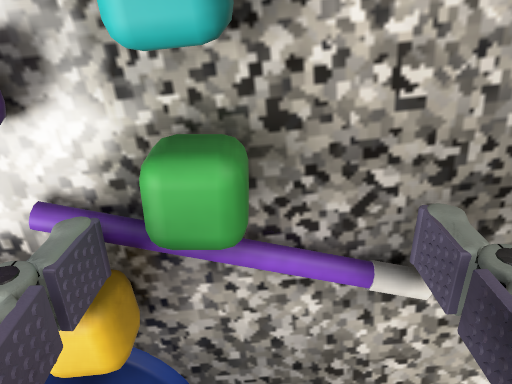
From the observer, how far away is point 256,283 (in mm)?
158

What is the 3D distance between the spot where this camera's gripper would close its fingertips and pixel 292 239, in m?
0.02

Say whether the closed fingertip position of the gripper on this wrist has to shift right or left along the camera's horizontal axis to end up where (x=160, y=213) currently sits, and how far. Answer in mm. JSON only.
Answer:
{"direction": "left", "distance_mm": 26}

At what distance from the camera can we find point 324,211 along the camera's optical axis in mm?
144

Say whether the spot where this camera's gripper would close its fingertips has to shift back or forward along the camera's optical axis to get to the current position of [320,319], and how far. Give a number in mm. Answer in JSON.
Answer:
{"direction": "forward", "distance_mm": 27}

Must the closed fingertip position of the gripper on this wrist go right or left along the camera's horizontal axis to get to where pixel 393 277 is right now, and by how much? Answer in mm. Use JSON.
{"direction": "right", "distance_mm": 48}

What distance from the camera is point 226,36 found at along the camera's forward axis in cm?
11.8

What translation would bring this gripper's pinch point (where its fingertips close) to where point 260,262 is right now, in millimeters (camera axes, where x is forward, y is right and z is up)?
(2, 1, -9)

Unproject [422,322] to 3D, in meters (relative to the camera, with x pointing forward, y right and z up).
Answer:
(0.167, 0.068, -0.053)

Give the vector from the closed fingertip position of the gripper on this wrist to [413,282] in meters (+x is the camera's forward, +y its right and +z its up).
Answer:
(0.007, 0.055, -0.017)

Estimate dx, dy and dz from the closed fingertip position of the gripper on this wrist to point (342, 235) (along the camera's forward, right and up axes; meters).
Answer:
(0.009, 0.031, 0.000)

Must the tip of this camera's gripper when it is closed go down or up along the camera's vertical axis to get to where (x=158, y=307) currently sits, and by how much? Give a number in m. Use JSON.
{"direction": "down", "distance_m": 0.030}

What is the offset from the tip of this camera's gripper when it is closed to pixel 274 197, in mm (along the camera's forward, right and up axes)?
(2, 6, 14)

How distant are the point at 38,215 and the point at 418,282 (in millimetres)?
132

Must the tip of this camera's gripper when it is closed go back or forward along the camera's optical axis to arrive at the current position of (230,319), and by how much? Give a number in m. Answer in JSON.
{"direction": "forward", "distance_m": 0.027}

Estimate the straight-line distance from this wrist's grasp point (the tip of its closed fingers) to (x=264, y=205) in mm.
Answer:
12

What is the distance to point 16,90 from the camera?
124mm

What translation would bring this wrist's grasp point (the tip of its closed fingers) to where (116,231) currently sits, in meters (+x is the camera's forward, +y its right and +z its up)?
(-0.003, -0.047, 0.002)
